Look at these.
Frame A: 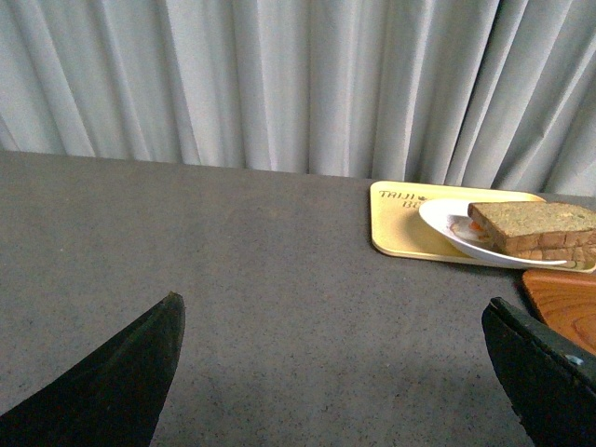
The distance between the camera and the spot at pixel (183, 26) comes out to six hundred seven millimetres.
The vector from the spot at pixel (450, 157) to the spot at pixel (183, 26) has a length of five hundred twenty-six millimetres.
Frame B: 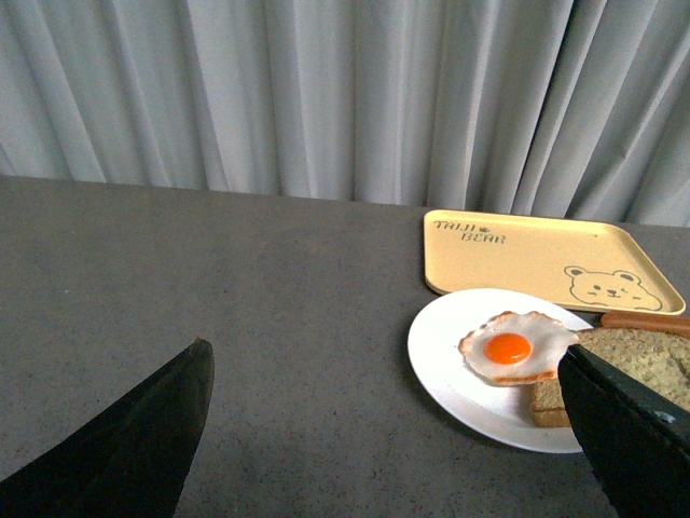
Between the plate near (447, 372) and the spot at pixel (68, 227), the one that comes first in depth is the plate near (447, 372).
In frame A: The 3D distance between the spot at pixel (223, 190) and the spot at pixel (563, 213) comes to five hundred thirty-one millimetres.
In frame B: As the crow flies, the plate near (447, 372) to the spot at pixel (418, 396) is forty-one millimetres.
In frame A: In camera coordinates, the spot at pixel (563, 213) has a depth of four hundred sixty-nine millimetres.
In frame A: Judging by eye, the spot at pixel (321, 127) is seven hundred two millimetres from the camera.
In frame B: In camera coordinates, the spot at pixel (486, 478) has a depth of three hundred twenty-five millimetres.
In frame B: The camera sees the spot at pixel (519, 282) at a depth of five hundred fifty-nine millimetres.
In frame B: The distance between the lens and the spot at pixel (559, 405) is three hundred fifty-five millimetres.
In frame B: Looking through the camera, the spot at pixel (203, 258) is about five hundred ninety-two millimetres away.
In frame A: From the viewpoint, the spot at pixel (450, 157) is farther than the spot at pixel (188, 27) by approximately ninety-three millimetres.
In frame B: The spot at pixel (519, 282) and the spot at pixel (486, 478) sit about two hundred ninety-seven millimetres from each other.
